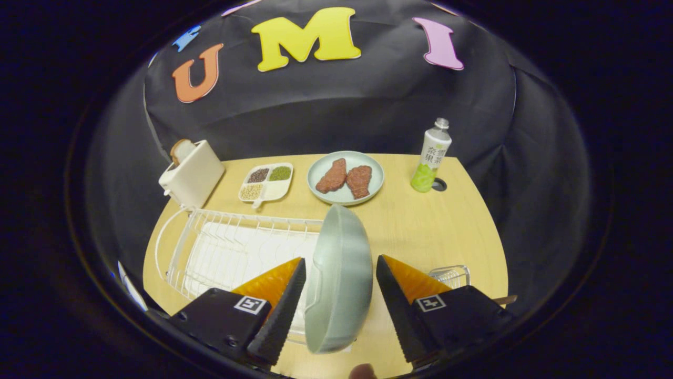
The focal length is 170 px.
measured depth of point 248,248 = 0.328 meters
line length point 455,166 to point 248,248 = 0.688 meters
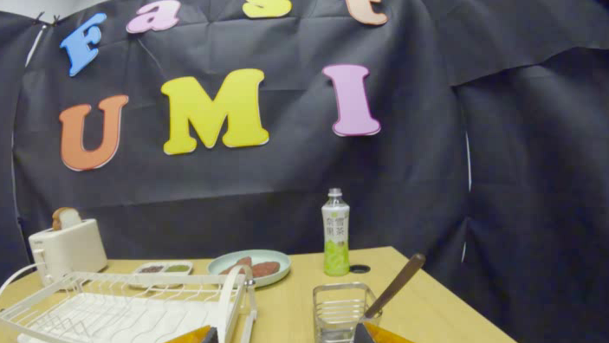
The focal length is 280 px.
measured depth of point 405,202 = 0.939 meters
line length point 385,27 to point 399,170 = 0.691 meters
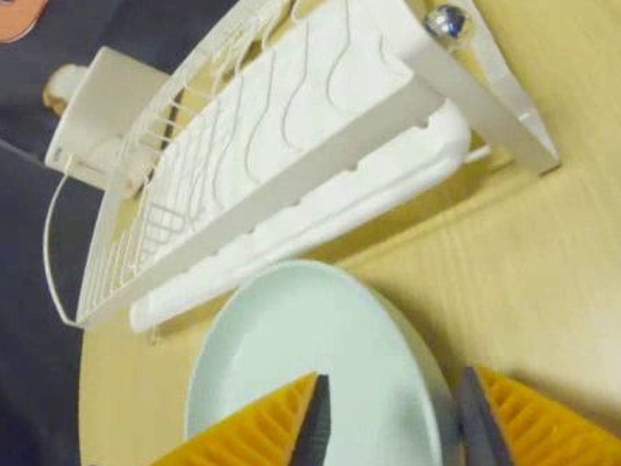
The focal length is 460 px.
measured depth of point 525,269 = 0.163 meters
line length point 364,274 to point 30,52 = 0.979 meters
